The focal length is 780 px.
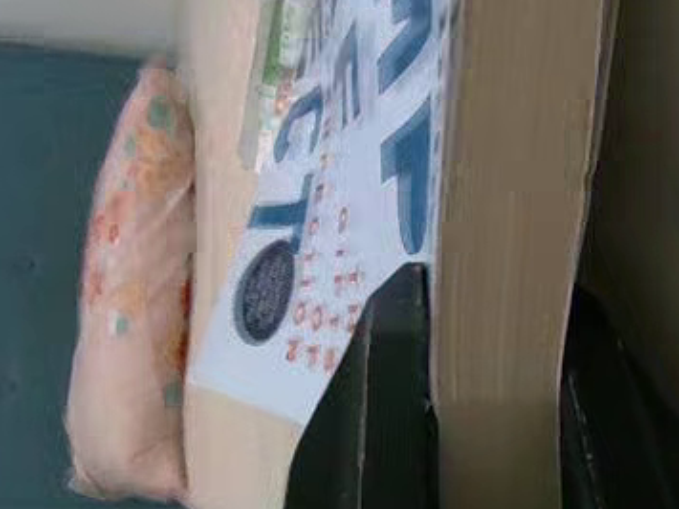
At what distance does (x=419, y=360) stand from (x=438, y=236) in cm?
1.2

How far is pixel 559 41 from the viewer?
72 mm

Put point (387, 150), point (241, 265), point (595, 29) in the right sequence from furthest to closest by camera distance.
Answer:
point (241, 265), point (387, 150), point (595, 29)

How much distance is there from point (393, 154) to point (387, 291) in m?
0.055

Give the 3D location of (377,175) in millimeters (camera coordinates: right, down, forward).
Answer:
(7, -15, 146)

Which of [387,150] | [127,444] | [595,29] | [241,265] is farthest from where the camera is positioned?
[127,444]

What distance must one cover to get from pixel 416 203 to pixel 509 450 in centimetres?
5.5

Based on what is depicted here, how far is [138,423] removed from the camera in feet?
3.669

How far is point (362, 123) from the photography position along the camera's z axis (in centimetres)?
16.0

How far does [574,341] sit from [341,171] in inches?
3.99

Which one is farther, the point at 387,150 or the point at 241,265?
the point at 241,265

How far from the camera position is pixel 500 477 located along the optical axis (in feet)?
0.245

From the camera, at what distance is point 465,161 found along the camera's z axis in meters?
0.073

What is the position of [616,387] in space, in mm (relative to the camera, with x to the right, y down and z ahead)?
(27, 13, 74)

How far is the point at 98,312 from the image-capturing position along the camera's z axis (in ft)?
3.855

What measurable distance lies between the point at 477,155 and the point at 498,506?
3.3 centimetres

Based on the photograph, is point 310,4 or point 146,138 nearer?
point 310,4

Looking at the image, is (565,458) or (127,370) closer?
(565,458)

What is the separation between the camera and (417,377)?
0.075 m

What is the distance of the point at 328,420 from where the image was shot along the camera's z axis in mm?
74

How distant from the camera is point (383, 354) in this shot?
3.08 inches

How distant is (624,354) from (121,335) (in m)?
1.124

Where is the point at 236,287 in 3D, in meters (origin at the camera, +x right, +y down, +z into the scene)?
(-0.030, 0.009, 0.230)
